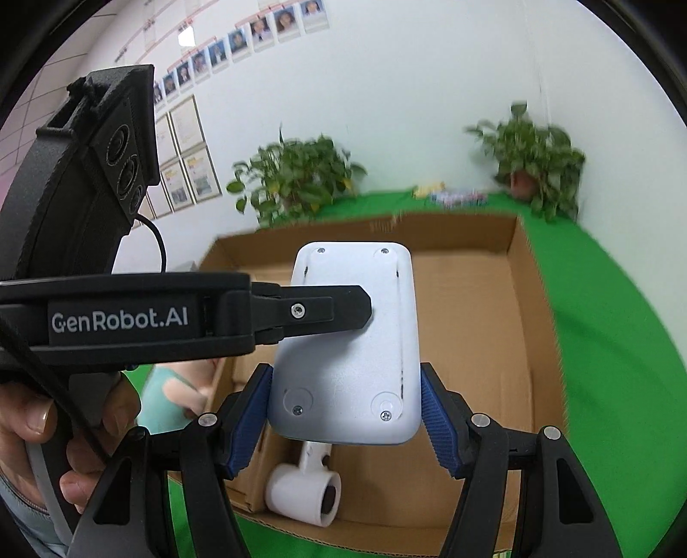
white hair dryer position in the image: [307, 489]
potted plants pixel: [296, 180]
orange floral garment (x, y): Can't see any orange floral garment
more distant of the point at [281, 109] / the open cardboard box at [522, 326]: The point at [281, 109]
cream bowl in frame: 0
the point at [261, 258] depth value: 0.406 m
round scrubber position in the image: Not in frame
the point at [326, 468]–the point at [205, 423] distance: 0.191 m
